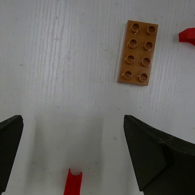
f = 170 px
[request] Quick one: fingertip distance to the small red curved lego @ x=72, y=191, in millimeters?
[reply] 77 mm
